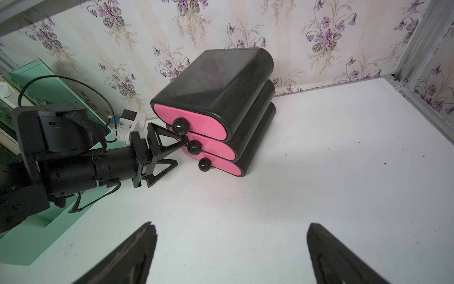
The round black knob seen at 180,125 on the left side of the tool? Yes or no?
yes

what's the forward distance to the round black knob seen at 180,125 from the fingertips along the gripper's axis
The approach depth from the fingertips to the round black knob seen at 180,125 is about 19.8 centimetres.

